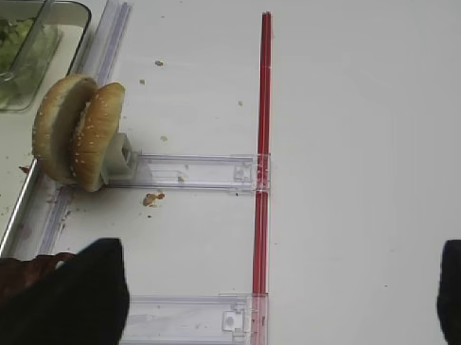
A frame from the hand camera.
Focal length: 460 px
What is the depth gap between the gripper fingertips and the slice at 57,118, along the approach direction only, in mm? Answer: 212
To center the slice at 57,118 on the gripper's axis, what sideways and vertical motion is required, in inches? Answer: 6.2 left; 1.1 down
